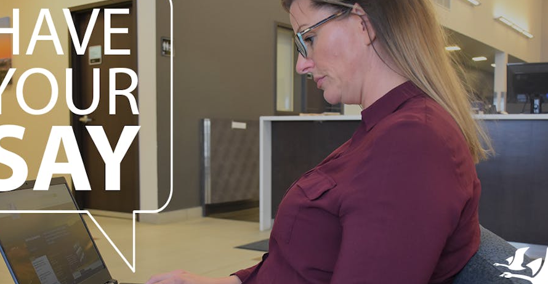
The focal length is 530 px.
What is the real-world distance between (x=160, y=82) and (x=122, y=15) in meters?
0.85

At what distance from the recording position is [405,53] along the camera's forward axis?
2.72ft

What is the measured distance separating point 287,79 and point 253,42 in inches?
38.0

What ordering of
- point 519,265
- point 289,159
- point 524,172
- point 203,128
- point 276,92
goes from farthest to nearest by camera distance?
1. point 276,92
2. point 203,128
3. point 289,159
4. point 524,172
5. point 519,265

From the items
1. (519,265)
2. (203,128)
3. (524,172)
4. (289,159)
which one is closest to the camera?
(519,265)

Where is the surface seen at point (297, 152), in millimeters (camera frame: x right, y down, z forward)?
(209, 93, 4708)

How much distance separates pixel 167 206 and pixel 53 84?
187 centimetres

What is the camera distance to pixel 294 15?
95 centimetres

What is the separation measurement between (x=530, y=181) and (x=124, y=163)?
3.79 meters

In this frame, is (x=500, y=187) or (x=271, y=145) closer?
(x=500, y=187)

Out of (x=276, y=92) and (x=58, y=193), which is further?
(x=276, y=92)

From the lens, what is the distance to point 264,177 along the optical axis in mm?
4763

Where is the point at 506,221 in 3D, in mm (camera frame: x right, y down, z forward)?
(1716, 587, 3980)

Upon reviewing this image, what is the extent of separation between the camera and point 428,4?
2.89ft

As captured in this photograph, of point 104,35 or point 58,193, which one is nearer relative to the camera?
point 58,193

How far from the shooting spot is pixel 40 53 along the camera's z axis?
573cm

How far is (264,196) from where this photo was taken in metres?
4.75

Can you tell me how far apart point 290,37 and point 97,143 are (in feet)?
9.80

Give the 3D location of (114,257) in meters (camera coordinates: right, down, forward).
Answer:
(-1.12, 0.81, 3.68)

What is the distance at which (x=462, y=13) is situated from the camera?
9409mm

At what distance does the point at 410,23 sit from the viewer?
0.83 metres

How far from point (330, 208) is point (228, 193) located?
5.15m

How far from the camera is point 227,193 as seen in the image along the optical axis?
5.87m
